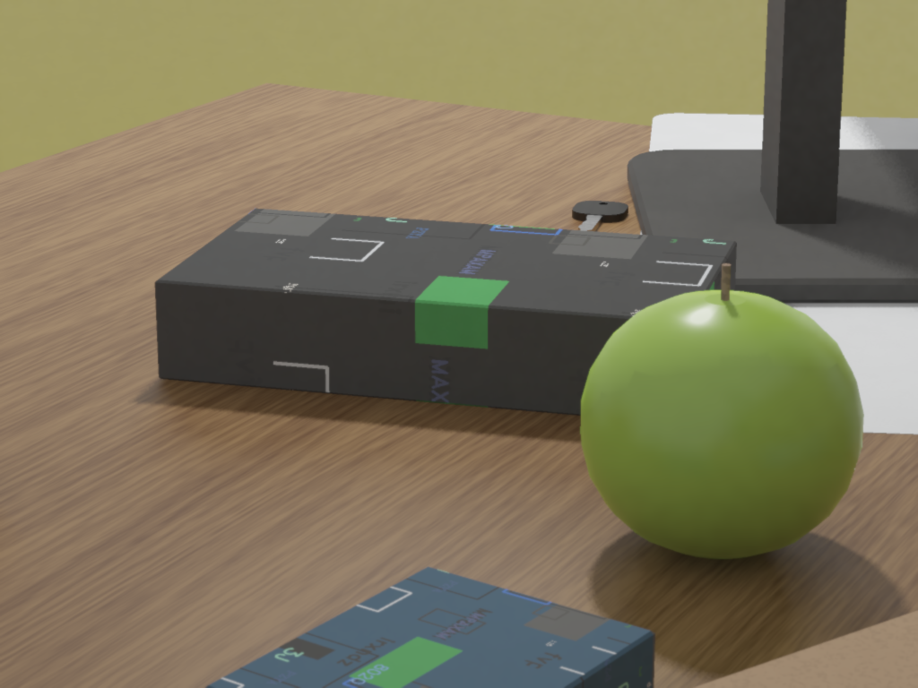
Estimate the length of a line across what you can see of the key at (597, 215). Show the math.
Actual span ≈ 2.4 cm
Endpoints: (572, 215), (627, 215)
Apparent span = 627 - 572 = 55 px
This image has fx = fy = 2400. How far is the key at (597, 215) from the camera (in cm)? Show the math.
Depth = focal length * actual span / apparent span = 2400 * 2.4 / 55 = 104.7 cm
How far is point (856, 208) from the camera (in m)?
1.022
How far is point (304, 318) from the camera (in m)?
0.816
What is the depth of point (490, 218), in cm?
104.7
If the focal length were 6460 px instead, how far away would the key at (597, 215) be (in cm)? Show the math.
Depth = focal length * actual span / apparent span = 6460 * 2.4 / 55 = 281.9 cm
